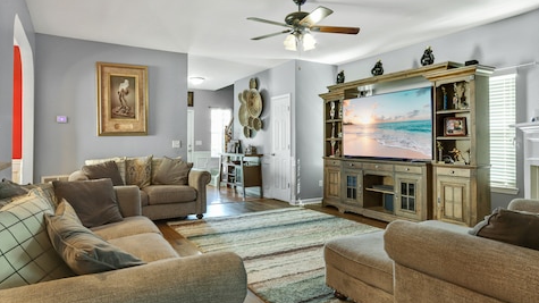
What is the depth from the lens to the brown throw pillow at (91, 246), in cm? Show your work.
Opposite edges: (60, 201), (140, 264)
Physical size across the line of sight ≈ 35.1 cm
Size in pixels = sqrt((140 - 60)^2 + (264 - 201)^2) = 102 px
Focal length ≈ 340 px
Depth = focal length * physical size / size in pixels = 340 * 35.1 / 102 = 117.0 cm
